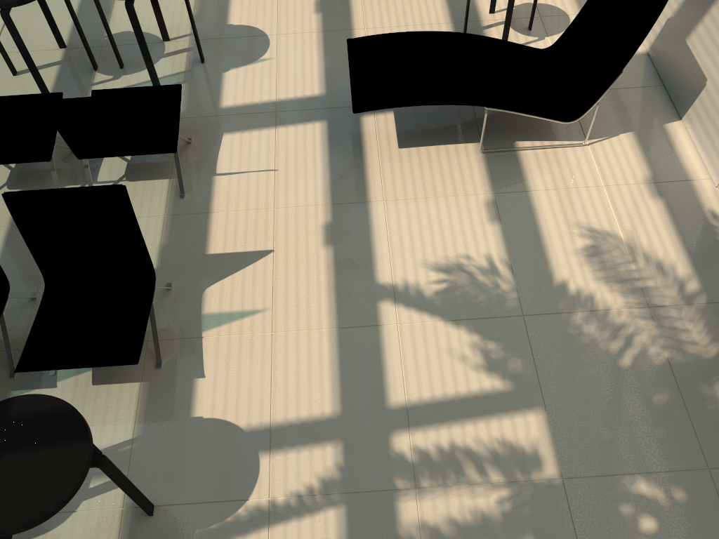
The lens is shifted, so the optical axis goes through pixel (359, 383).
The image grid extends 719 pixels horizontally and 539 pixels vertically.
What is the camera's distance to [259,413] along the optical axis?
12.1 feet

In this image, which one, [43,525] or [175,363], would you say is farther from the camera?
[175,363]

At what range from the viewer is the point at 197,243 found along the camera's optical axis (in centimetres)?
441

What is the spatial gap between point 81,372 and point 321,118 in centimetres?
283

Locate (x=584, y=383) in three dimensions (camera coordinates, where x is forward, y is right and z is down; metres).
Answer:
(3.73, 1.37, 0.00)

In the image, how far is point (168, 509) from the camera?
3.41m

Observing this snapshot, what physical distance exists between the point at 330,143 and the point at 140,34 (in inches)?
69.5

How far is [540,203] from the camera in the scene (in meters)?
4.50

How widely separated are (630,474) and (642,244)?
176cm

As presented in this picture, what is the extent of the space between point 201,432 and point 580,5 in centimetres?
535

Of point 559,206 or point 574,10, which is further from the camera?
point 574,10

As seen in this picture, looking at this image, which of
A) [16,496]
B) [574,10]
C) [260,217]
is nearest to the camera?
[16,496]

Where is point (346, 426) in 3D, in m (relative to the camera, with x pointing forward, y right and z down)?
(3.64, -0.08, 0.26)

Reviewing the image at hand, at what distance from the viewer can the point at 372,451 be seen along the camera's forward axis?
3545 mm

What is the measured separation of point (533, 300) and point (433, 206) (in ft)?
3.52

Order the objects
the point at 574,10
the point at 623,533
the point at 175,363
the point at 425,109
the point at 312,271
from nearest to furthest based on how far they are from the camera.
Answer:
the point at 623,533
the point at 175,363
the point at 312,271
the point at 425,109
the point at 574,10

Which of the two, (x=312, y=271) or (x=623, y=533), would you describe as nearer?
(x=623, y=533)

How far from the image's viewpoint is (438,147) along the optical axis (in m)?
4.85

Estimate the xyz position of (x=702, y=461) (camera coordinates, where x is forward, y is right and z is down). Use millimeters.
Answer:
(3446, 1931, 440)

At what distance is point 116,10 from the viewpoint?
19.7ft

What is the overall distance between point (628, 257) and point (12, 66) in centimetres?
549

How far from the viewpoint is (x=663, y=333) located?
12.8ft

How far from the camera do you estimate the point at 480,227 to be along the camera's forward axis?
440cm
